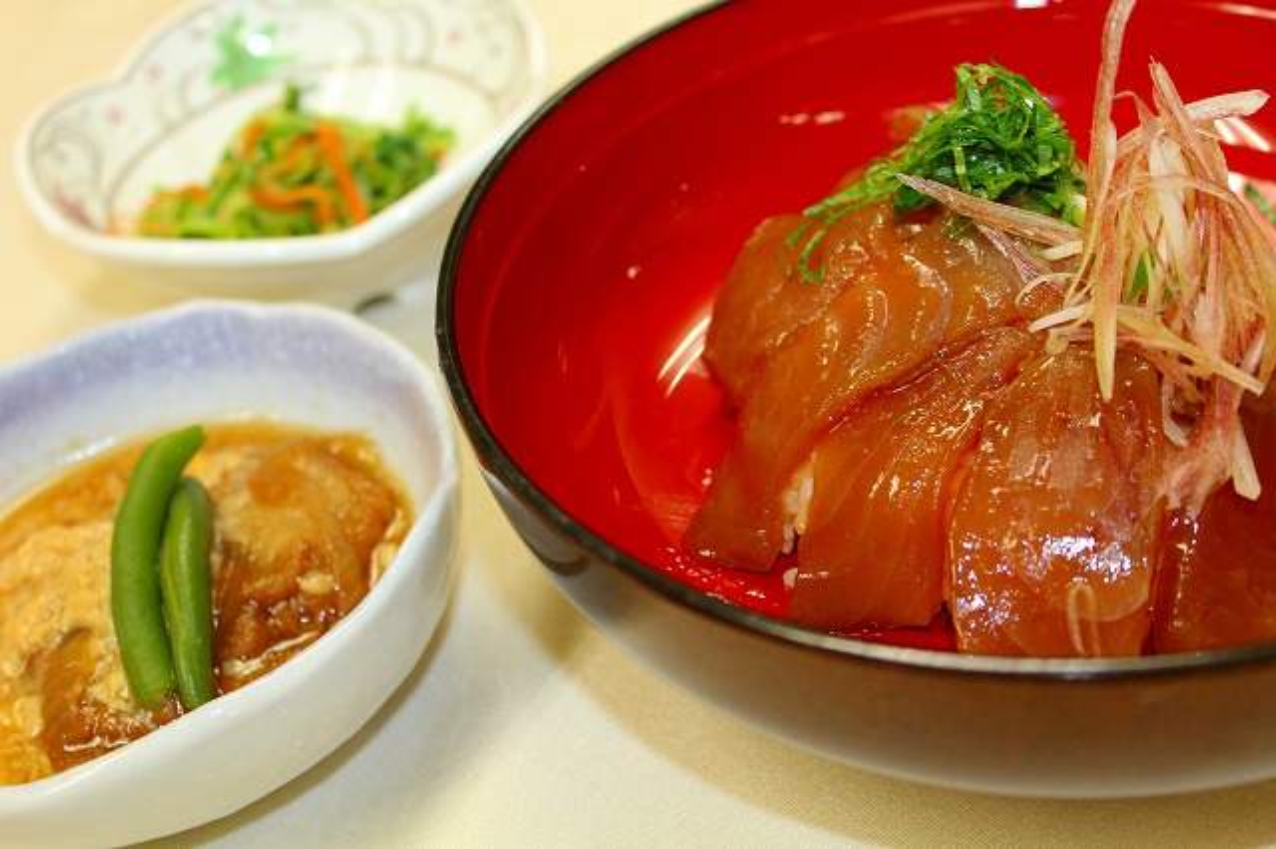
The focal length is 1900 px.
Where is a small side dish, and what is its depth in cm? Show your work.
Location: (302, 178)
Edge pixels: (118, 226), (453, 134)
Size in the image = sqrt((453 - 118)**2 + (226 - 134)**2) = 347 px
Actual size ~ 8.4 cm
Depth = focal length * actual size / size in the image = 1900 * 8.4 / 347 = 46.0 cm
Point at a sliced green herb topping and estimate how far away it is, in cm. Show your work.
Location: (969, 158)
Edge pixels: (788, 242), (1063, 126)
Size in the image = sqrt((1063 - 788)**2 + (242 - 126)**2) = 298 px
Actual size ~ 4.9 cm
Depth = focal length * actual size / size in the image = 1900 * 4.9 / 298 = 31.2 cm
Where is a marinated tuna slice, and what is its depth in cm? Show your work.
Location: (846, 367)
Edge pixels: (690, 551), (973, 236)
Size in the image = sqrt((973 - 690)**2 + (551 - 236)**2) = 423 px
Actual size ~ 6.9 cm
Depth = focal length * actual size / size in the image = 1900 * 6.9 / 423 = 31.0 cm
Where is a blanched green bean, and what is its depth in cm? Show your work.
Location: (144, 565)
Edge pixels: (138, 700), (160, 437)
Size in the image = sqrt((160 - 138)**2 + (700 - 437)**2) = 264 px
Actual size ~ 4.6 cm
Depth = focal length * actual size / size in the image = 1900 * 4.6 / 264 = 33.1 cm
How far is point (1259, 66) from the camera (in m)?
0.351
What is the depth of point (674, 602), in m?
0.260
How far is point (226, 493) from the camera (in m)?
0.355
